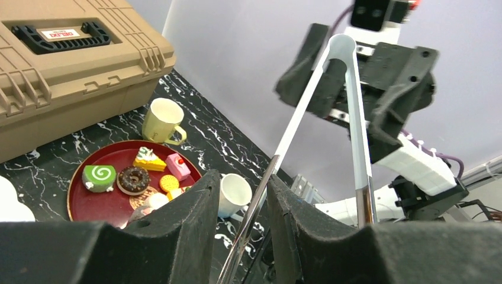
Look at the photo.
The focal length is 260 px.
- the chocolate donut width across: 6 cm
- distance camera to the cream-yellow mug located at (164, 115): 64 cm
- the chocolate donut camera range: 57 cm
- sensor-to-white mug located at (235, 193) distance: 64 cm
